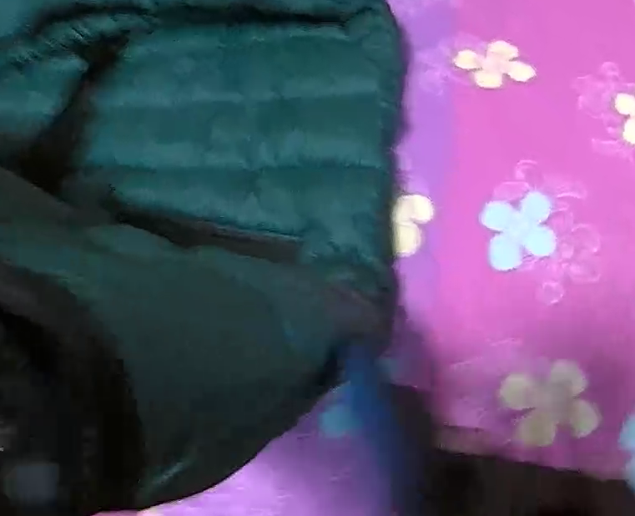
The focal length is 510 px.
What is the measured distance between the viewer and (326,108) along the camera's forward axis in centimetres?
25.4

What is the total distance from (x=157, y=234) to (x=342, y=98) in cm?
11.8

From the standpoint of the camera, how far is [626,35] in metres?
0.246

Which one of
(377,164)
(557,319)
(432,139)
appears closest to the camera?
(557,319)

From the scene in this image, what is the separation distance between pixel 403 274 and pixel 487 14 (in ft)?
0.576

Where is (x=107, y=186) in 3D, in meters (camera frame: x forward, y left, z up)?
(0.272, 0.120, 0.040)

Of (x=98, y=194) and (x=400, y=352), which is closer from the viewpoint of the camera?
(x=400, y=352)

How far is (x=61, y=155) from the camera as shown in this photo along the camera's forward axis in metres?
0.300

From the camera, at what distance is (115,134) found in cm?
29.1

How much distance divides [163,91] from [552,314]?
0.254 meters

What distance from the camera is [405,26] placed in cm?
29.5

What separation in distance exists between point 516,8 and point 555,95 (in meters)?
0.073

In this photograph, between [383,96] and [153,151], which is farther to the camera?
[153,151]

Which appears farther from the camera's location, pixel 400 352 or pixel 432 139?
pixel 432 139

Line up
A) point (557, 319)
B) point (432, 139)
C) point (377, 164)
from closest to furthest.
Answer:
point (557, 319) → point (377, 164) → point (432, 139)

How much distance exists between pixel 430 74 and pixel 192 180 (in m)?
0.147

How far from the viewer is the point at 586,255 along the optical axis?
21.2 centimetres

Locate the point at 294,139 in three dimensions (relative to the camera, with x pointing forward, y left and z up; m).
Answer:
(0.250, 0.011, 0.059)

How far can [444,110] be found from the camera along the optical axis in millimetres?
263

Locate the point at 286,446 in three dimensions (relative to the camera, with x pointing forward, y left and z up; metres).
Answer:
(0.219, 0.011, -0.085)

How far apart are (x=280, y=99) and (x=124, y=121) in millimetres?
105

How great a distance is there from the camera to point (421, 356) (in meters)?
0.218

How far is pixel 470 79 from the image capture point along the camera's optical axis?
0.873ft
